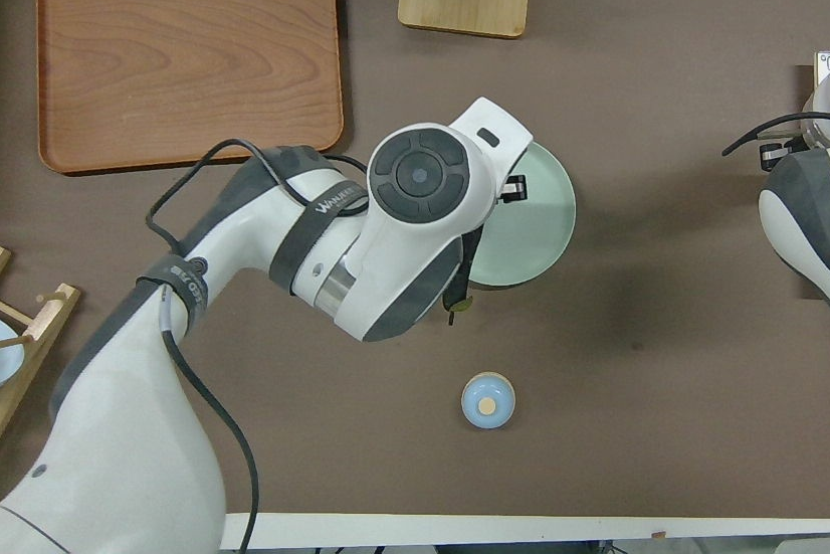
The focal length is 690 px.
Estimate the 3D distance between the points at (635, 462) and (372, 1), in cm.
65.5
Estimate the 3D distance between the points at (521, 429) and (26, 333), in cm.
58.9
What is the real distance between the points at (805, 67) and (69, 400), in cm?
82.4
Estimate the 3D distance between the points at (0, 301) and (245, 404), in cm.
32.4
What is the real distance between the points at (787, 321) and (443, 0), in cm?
58.2
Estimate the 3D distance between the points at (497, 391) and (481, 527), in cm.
16.7
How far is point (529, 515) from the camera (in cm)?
81.8
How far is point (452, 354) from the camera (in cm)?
83.9
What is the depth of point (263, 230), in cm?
49.7
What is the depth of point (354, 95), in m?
0.86
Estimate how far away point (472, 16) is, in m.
0.86
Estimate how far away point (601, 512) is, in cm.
81.7
